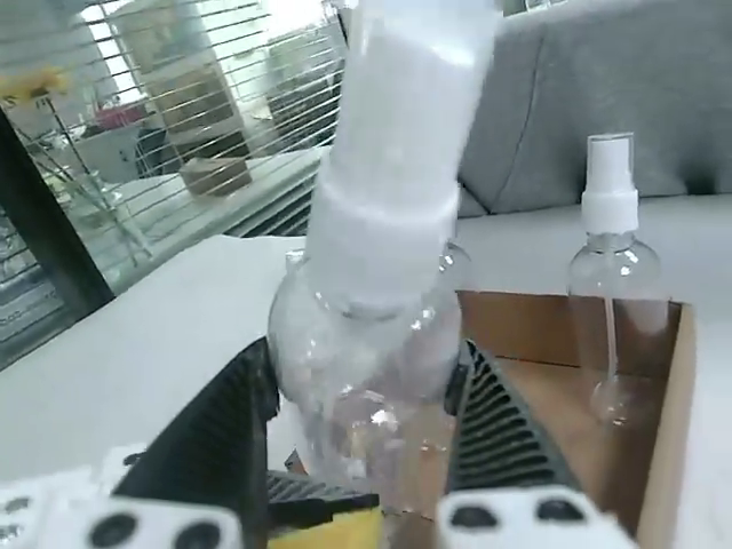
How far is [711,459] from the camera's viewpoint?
241 millimetres

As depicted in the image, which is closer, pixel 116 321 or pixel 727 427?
pixel 727 427

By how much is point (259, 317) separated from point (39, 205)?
14.82 inches

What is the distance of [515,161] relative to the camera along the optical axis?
486mm

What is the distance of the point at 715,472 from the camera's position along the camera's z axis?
0.771ft

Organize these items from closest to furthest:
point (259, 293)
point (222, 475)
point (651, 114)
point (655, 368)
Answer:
point (222, 475) → point (655, 368) → point (651, 114) → point (259, 293)

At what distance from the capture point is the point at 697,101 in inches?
14.90

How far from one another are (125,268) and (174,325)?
0.28 m

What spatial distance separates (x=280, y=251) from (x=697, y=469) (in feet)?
1.63

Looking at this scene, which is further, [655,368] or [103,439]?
[103,439]

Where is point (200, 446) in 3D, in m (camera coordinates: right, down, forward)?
(-0.028, 0.031, 0.091)

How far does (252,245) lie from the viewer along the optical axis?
704 mm

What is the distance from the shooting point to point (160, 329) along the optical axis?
0.57 metres

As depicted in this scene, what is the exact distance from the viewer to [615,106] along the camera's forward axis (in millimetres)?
411

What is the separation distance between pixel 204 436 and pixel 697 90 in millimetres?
421

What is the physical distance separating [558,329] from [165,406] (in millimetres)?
314

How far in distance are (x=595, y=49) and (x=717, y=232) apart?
0.17m

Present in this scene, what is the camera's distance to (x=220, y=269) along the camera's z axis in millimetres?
665

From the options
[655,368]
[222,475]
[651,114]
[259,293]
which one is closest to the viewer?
[222,475]

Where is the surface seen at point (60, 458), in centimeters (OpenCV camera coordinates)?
(-24.0, 15.3, 41.8)

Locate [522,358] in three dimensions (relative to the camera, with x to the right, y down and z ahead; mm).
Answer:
(104, 58, 333)

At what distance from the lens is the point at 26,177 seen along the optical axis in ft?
2.16

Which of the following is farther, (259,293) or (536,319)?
(259,293)
